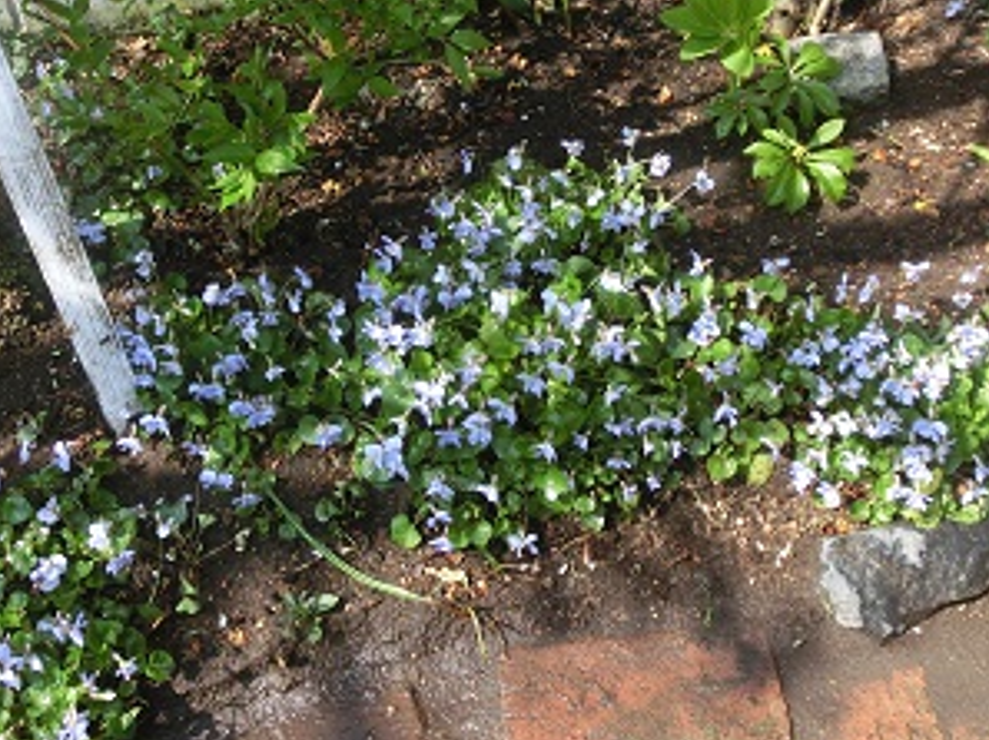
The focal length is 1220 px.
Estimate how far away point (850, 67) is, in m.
1.239
